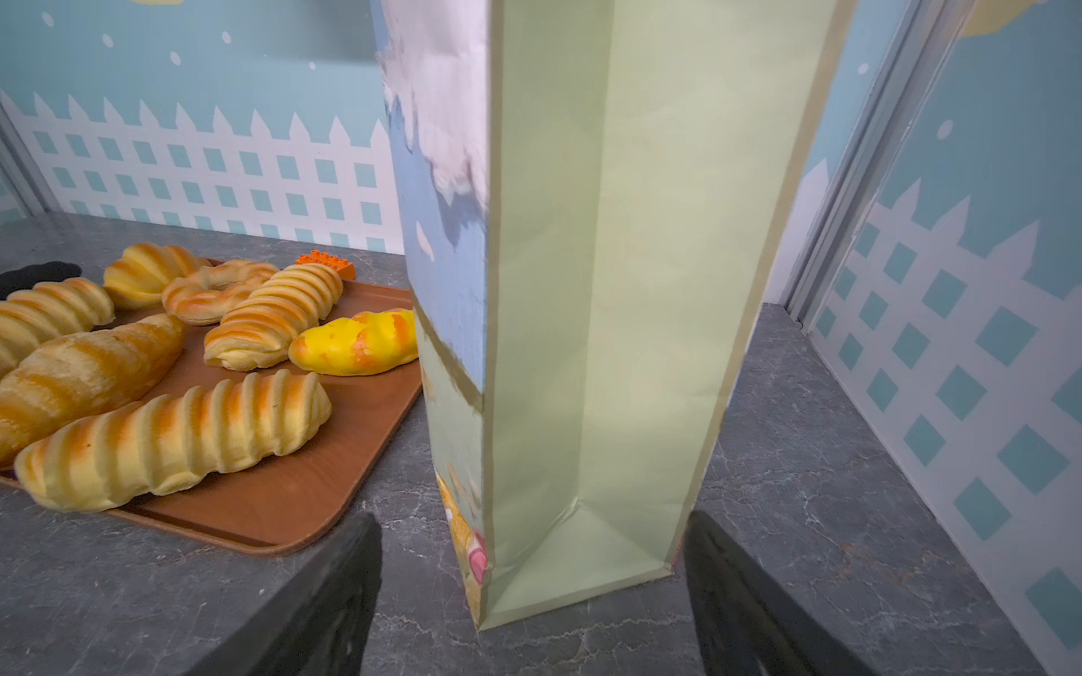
Operator: With view-space z negative in front of the camera, would the doughnut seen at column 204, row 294 or the croissant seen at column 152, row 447 have a z of greater magnitude? Answer the croissant or the doughnut.
Robot: the doughnut
Operator: Someone ordered these by distance from the lens, farthest first: the doughnut, then the croissant. Is that correct or wrong?
Robot: correct
Operator: Rejecting the object shown higher in the frame, which of the ridged roll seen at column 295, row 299 or the croissant would be chosen?
Robot: the croissant
Operator: Would shoving the croissant rightward bring it closer to the middle of the picture?
Robot: yes
